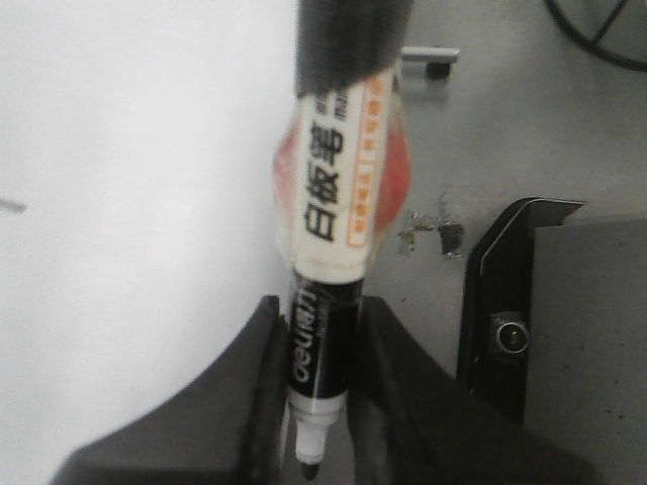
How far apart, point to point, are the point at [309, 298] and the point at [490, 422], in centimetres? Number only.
3.6
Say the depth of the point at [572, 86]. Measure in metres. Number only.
1.061
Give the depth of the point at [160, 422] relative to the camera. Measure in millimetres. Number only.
61
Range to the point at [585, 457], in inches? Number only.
24.4
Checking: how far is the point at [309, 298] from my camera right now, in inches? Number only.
3.5
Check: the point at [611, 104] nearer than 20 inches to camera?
no
